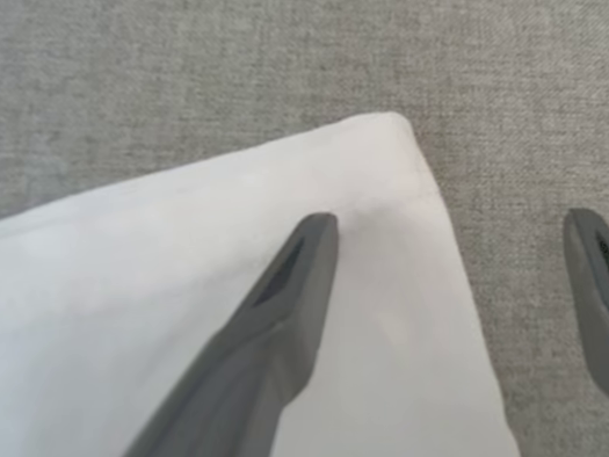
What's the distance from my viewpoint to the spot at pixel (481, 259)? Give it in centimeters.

10.0 centimeters

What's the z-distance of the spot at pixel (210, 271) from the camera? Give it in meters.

0.105 meters

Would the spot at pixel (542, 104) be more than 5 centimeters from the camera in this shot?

Yes

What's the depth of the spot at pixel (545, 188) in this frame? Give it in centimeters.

10.2 centimeters

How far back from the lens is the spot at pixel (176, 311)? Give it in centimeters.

10.7 centimeters

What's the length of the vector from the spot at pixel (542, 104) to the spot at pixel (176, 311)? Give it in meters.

0.078 meters

